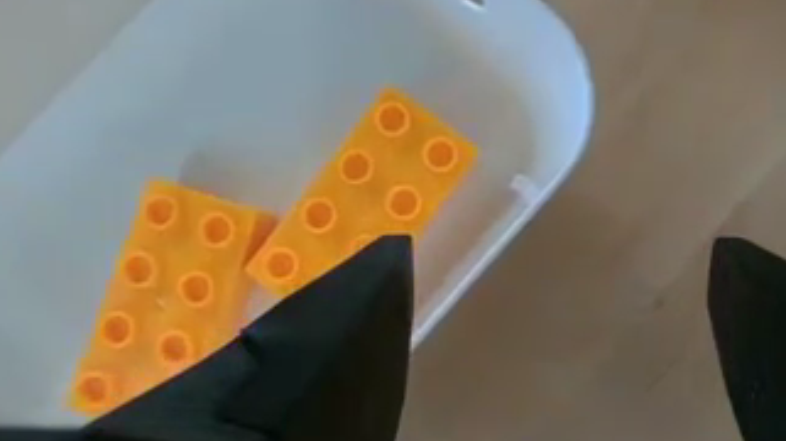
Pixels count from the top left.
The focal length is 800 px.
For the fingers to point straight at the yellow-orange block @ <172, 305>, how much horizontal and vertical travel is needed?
Left by 9.8 centimeters and down by 5.7 centimeters.

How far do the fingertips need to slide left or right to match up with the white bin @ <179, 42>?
Left by 10.9 centimeters.

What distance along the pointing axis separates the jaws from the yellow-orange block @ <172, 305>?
~8.5 centimeters.

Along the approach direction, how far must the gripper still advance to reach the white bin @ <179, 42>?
~14.0 centimeters.

